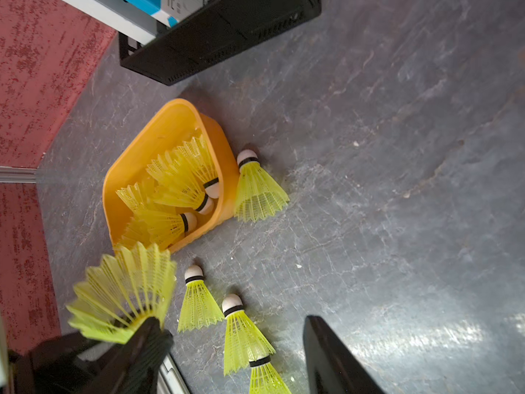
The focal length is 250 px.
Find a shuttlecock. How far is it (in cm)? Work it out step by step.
Position in the image: (253, 184)
Edges: (235, 201), (269, 174)
Span in the image = sqrt((269 - 235)^2 + (201 - 174)^2) = 43 px
Physical span: about 4.7 cm
Depth = focal length * physical span / span in the image = 250 * 4.7 / 43 = 27.3 cm
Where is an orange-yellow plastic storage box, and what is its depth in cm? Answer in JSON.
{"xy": [178, 123], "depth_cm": 35.5}
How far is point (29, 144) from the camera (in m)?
0.74
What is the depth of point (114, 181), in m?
0.42
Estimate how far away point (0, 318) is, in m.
0.12
